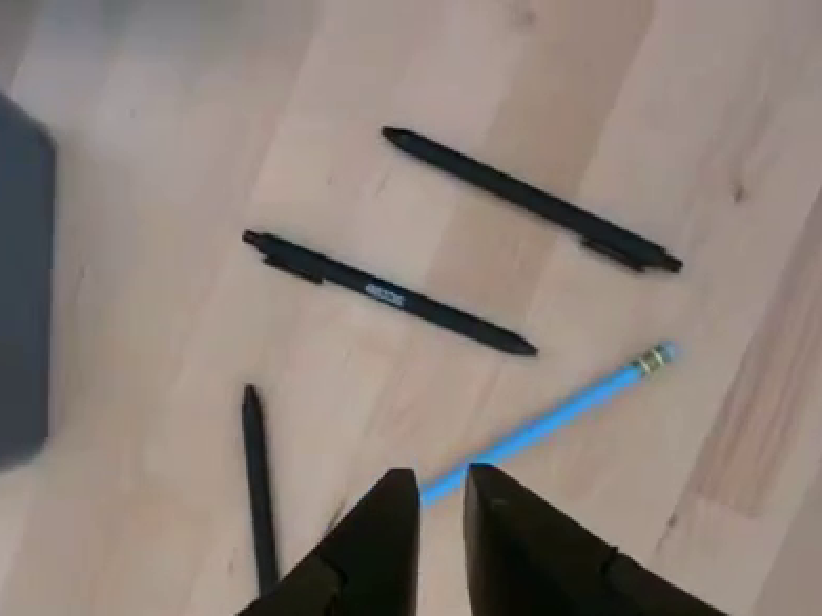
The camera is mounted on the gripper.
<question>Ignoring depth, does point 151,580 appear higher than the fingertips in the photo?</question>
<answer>no</answer>
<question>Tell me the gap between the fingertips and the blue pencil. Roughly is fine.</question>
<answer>about 0.21 m</answer>
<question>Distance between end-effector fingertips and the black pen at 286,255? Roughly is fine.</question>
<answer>about 0.23 m</answer>
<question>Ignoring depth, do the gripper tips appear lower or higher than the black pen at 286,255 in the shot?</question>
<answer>lower</answer>
